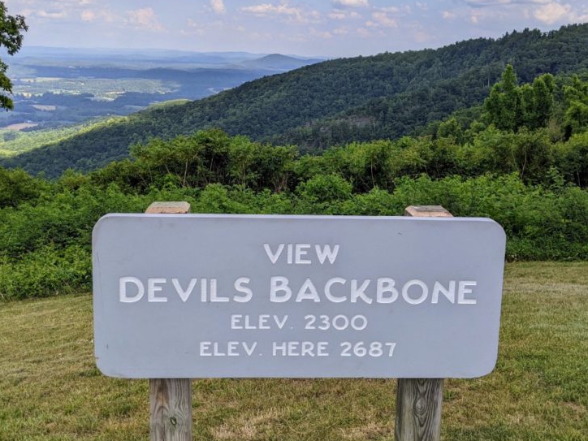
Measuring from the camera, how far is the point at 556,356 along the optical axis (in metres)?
4.54

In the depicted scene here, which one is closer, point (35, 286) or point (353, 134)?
point (35, 286)

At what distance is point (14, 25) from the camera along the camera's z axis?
10.3 metres

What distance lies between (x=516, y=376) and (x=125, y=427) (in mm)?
2602

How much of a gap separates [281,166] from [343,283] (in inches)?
514

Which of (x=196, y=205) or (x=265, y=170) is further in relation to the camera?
(x=265, y=170)

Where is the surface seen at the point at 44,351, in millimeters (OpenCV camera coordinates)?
(-2216, 1154, 5264)

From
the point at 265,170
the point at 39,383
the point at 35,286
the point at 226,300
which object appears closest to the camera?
the point at 226,300

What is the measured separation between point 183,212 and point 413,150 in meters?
14.3

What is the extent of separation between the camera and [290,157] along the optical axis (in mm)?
15706

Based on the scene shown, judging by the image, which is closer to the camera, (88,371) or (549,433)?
(549,433)

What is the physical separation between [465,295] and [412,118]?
6376 cm

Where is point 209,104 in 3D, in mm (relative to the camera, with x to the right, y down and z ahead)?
(-10109, -13987, 69857)

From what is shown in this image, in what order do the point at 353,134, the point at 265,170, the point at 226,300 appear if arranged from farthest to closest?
the point at 353,134, the point at 265,170, the point at 226,300

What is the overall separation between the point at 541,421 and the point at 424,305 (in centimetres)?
149

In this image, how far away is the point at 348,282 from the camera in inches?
95.5

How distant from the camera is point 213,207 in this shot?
10.5 meters

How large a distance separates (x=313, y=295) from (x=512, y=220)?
8.91 metres

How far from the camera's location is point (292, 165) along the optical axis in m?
15.5

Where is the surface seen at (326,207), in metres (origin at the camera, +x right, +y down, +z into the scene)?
(0.66, -0.27, 11.78)

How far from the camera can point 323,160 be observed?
1592cm

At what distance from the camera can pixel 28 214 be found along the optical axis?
36.3 ft

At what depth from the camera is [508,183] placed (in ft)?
41.7
